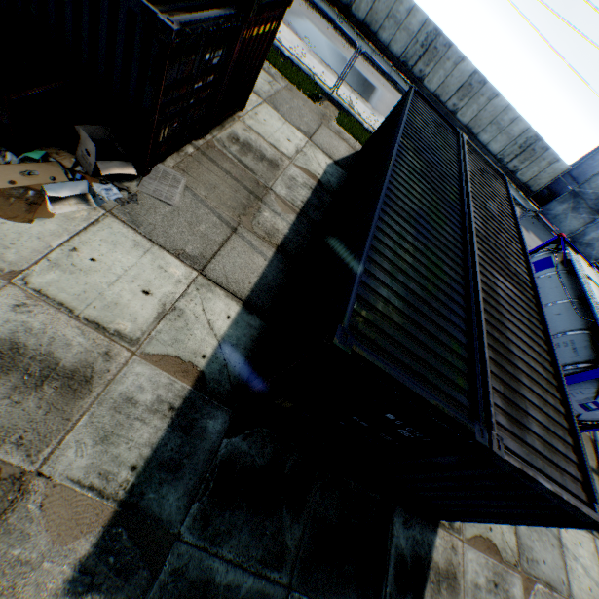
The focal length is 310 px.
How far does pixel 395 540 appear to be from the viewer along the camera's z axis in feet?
19.7

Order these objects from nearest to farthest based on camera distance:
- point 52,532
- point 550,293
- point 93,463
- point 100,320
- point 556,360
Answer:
point 52,532
point 93,463
point 100,320
point 556,360
point 550,293

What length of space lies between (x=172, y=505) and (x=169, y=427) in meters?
1.07

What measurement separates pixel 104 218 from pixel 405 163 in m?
6.82

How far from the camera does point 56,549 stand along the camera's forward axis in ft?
12.2

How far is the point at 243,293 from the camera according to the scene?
6902mm

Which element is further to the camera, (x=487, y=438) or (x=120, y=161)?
(x=120, y=161)

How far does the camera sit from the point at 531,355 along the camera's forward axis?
6277 mm

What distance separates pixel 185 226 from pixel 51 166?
257 centimetres

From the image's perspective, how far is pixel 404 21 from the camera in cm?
2232

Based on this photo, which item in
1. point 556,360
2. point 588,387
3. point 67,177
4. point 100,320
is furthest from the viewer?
point 588,387

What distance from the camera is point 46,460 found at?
13.2 ft

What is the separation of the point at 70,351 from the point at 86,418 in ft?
3.43

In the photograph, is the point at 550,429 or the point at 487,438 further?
the point at 550,429

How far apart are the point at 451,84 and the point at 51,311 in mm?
29542

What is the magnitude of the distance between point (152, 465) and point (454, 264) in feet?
21.3

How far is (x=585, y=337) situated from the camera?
1002 centimetres

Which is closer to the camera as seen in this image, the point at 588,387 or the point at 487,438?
the point at 487,438

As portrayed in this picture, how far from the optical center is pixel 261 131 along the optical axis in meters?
10.4

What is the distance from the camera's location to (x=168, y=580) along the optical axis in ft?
13.4

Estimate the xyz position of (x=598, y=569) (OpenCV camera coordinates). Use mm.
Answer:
(8568, 7735, 8799)

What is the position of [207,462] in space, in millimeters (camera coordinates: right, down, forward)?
(-1468, 2613, 4977)

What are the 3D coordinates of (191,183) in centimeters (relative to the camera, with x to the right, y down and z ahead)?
(-263, -282, 763)
